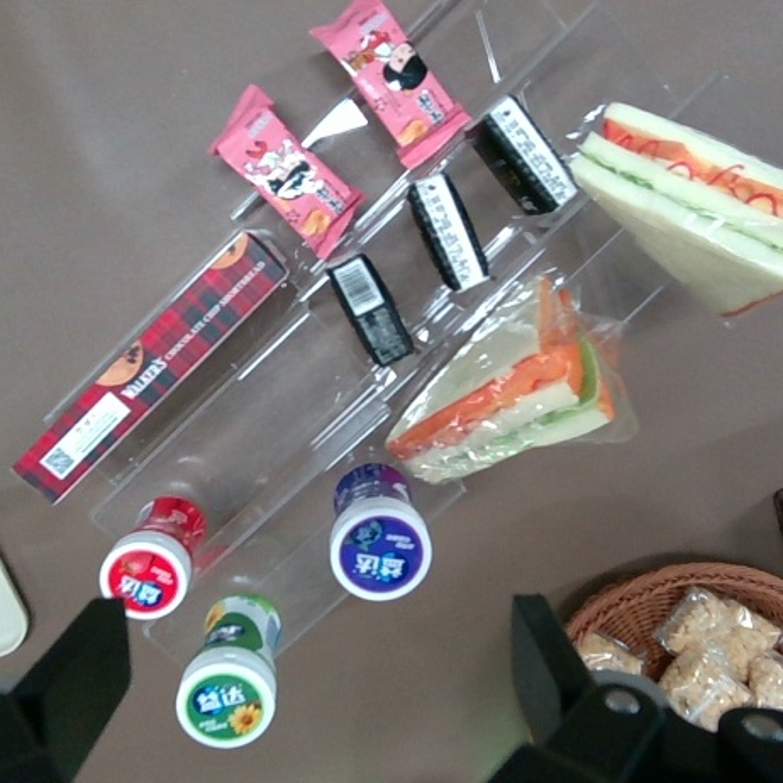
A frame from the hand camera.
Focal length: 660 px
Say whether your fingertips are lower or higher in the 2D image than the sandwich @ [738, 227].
lower
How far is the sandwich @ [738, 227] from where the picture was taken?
0.326 meters
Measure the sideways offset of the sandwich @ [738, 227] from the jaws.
0.195 meters right
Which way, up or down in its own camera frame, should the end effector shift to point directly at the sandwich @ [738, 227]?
up
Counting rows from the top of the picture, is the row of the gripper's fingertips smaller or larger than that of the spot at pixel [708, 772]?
smaller
